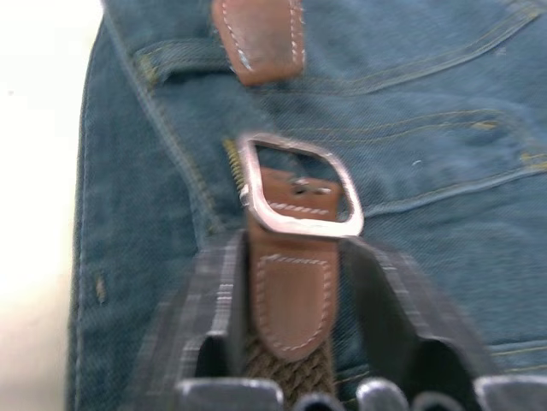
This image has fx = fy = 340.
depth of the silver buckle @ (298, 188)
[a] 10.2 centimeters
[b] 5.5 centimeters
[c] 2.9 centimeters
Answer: [a] 10.2 centimeters
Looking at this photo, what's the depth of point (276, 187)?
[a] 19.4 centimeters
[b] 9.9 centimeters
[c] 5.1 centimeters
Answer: [b] 9.9 centimeters
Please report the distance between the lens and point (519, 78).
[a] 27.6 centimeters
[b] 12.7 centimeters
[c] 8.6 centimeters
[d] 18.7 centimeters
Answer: [d] 18.7 centimeters
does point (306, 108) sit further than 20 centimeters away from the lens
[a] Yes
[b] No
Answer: [b] No
